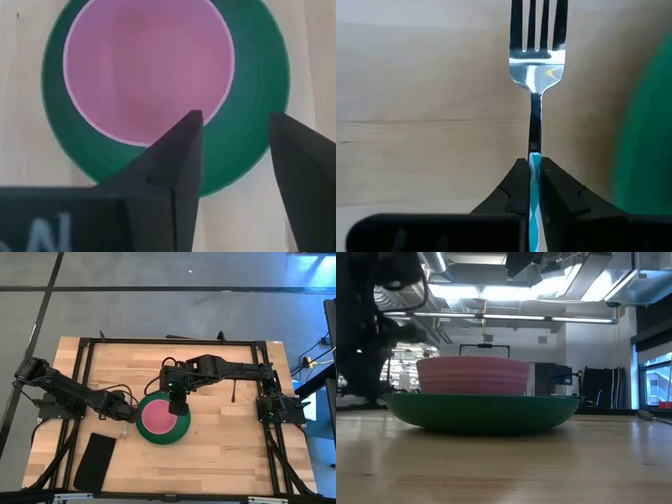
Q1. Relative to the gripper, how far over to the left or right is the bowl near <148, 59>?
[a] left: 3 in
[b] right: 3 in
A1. a

